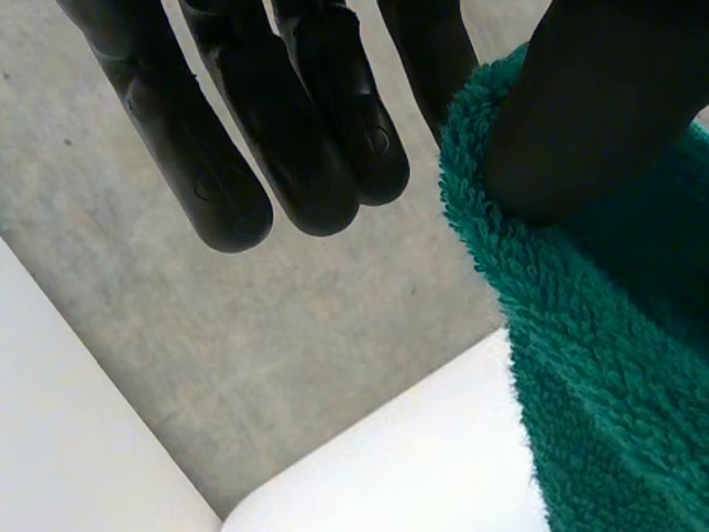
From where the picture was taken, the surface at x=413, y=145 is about 702 mm away.
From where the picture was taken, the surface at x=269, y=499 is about 751 mm away.
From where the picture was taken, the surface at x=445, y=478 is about 544 mm away.
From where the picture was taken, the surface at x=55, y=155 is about 669 mm away.
